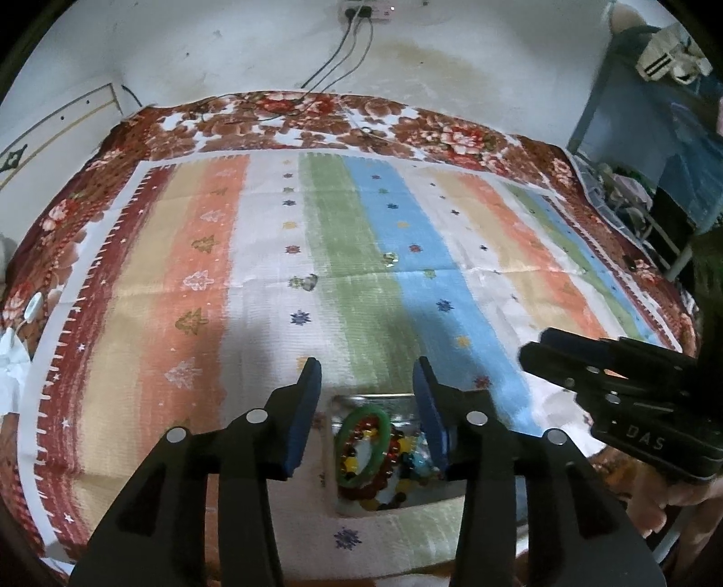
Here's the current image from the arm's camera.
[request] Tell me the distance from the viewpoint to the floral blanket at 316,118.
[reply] 0.75 metres
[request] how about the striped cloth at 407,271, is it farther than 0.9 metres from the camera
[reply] nope
